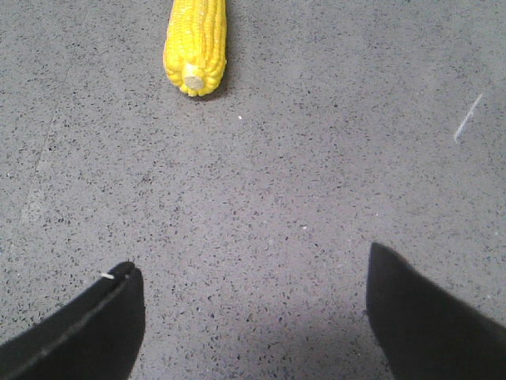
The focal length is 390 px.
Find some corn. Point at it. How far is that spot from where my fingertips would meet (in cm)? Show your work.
Where the fingertips would meet: at (260, 287), depth ≈ 11.7 cm
Corn: at (195, 46), depth ≈ 30.7 cm
Forward = object depth − fingertip depth = 30.7 − 11.7 = 19.0 cm
Right of the fingertips ≈ -4.6 cm
Down from the fingertips ≈ -13.7 cm
Distance = √(forward² + right² + down²) = √(19.0² + (-4.6)² + (-13.7)²) = 23.9 cm
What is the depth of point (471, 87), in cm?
34.9
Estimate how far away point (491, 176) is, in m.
0.298
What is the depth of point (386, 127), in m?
0.324
